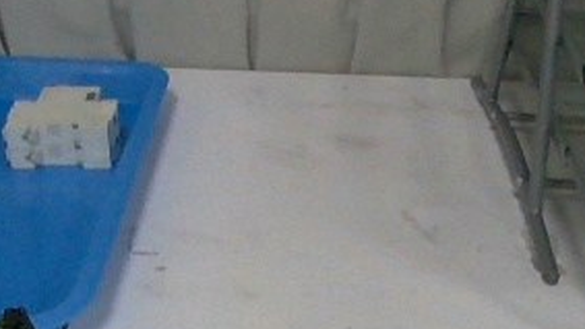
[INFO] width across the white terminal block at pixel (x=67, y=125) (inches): 3.1
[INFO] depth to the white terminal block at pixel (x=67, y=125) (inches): 23.3
